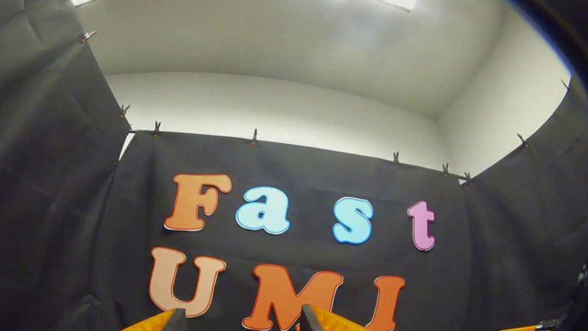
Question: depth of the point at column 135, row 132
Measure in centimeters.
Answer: 125.9

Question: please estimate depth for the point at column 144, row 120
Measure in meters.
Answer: 2.214

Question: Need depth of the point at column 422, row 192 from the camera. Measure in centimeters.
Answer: 114.2

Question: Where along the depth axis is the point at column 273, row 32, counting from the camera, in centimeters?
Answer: 218.7

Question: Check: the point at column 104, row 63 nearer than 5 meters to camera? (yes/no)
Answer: Yes

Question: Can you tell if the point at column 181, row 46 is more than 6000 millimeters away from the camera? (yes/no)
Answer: No

